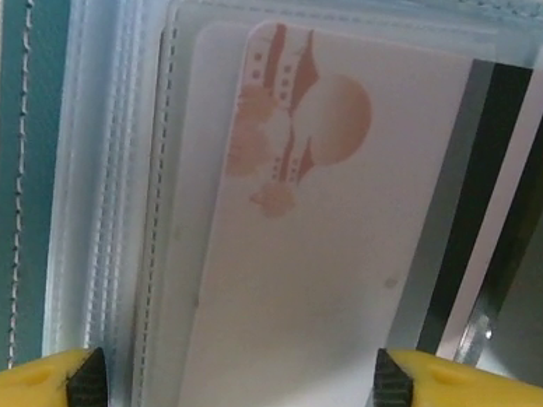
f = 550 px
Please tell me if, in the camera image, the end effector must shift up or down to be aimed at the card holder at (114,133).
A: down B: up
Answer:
B
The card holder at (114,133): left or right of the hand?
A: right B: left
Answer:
B
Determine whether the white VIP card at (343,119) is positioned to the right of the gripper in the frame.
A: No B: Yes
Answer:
B
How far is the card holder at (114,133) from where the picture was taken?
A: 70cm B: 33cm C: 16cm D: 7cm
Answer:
D
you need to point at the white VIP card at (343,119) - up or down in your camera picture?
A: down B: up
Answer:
B
